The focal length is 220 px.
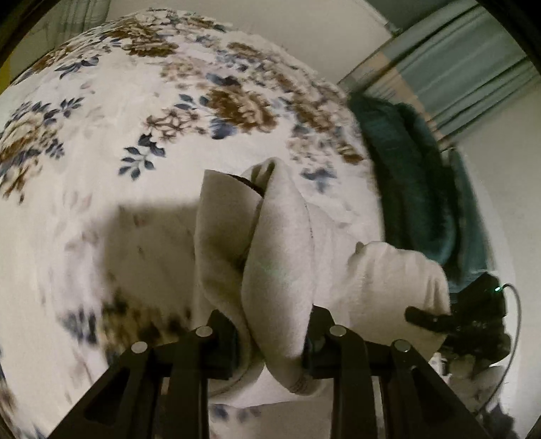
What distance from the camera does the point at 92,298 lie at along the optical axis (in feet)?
0.473

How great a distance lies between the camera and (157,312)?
0.587ft

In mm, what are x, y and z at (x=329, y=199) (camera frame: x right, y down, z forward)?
(121, -42, 430)

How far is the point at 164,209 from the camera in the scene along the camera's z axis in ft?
0.754

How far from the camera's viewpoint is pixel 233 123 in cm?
36.2

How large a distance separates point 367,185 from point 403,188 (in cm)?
10.7

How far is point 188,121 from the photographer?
0.304 m

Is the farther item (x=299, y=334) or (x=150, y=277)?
(x=150, y=277)

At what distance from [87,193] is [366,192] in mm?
588

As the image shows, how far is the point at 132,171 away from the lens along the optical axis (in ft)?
0.728

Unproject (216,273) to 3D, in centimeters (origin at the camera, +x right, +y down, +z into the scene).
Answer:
(-2.5, 2.4, 9.4)

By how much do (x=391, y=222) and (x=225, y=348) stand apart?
0.560 metres

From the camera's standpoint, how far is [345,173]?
0.508 m

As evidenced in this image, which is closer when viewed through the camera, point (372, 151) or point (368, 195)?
point (368, 195)

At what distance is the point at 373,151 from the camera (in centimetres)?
65.1

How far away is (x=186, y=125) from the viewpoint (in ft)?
0.986

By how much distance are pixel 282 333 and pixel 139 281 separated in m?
0.176

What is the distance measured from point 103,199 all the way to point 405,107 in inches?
39.75

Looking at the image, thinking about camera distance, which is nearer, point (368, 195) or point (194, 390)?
point (194, 390)

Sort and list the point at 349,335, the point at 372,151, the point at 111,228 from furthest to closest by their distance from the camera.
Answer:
the point at 372,151
the point at 111,228
the point at 349,335

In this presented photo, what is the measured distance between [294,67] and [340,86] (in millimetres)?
482

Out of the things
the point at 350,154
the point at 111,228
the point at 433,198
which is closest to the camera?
the point at 111,228

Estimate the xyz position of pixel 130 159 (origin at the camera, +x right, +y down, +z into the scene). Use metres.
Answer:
(-0.178, -0.079, 0.225)
